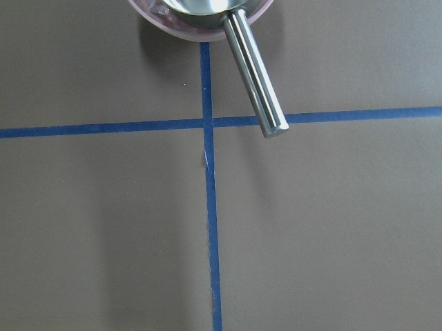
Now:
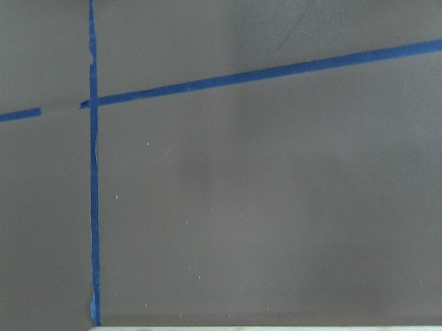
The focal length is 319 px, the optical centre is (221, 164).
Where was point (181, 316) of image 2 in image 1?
out of view
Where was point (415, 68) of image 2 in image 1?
[130, 143]
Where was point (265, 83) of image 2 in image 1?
[12, 141]
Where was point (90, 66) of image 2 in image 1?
out of view
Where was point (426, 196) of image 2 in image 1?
[132, 244]
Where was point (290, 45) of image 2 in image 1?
[34, 109]
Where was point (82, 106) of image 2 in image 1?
out of view
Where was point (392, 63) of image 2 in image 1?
[114, 136]
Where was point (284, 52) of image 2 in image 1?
[29, 114]
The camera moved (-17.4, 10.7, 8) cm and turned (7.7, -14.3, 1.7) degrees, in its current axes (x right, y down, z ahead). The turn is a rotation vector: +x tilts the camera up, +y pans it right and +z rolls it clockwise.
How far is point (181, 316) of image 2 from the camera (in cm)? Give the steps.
In image 1: out of view, so can't triangulate
Depth by eye ≈ 30.8 cm
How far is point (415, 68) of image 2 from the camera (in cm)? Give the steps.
In image 1: (130, 143)
Lens distortion: small
Corrected for the turn = (130, 143) rotated by (-7.7, 14.3, -1.7) degrees = (212, 188)
Parallax in x = 212 - 415 = -203 px
Pixels from centre = 212 - 221 = -9 px
Depth = (focal length × move right - pixels from centre × move ahead) / parallax = (319 × (-17.4) - (-9) × 8) / (-203) = (-5550.6 - (-72)) / (-203) = -5478.6 / (-203) = 27.0 cm
